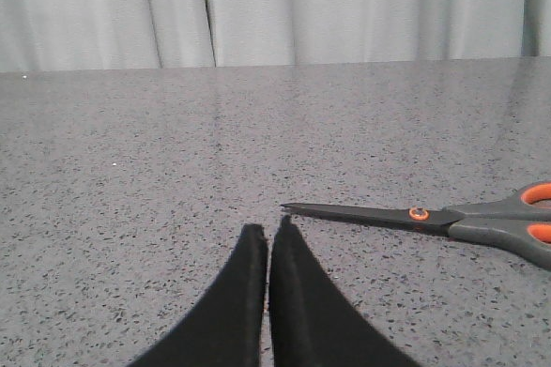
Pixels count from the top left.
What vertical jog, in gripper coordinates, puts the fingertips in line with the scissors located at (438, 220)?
Down by 7.2 centimetres.
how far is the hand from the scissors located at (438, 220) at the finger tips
18.0 centimetres.
